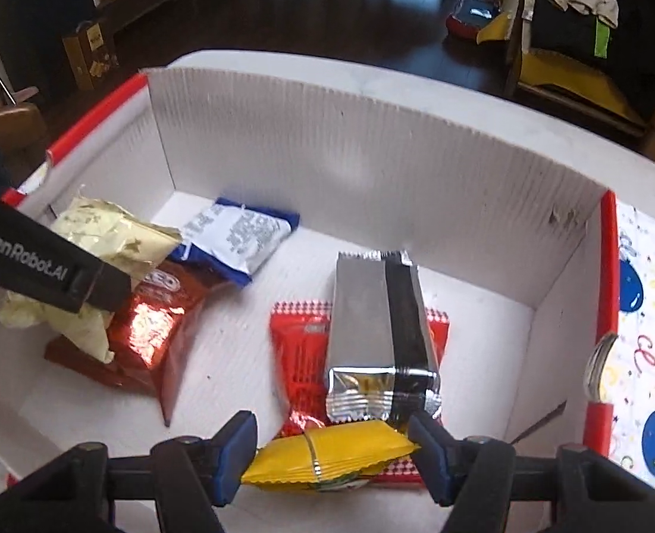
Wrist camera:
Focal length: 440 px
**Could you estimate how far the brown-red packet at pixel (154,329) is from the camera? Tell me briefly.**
I'd say 212 mm.

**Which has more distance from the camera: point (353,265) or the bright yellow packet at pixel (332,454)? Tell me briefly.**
Point (353,265) is farther.

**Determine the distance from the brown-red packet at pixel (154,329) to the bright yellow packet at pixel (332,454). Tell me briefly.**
Best guess: 129 mm.

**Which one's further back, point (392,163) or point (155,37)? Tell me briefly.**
Point (155,37) is more distant.

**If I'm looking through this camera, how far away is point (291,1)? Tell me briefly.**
Looks like 2530 mm.

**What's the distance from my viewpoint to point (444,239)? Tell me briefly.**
Around 259 mm.

